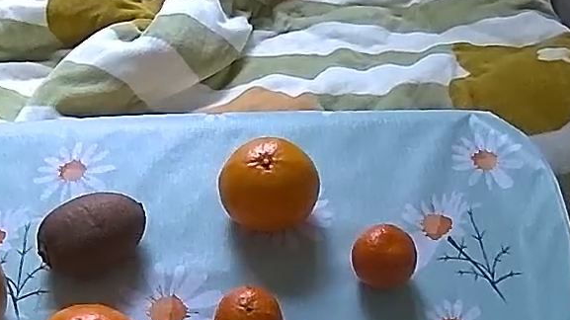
Question: A vertical line starts at the photo's centre and slides sideways. To reach a side edge without ever crossing the brown kiwi, which way should it slide, left or right?
Answer: right

Question: Would a hand coming straight in from the right edge of the frame pass the small tangerine @ (383, 256)'s horizontal position before reaching the brown kiwi's?
Answer: yes

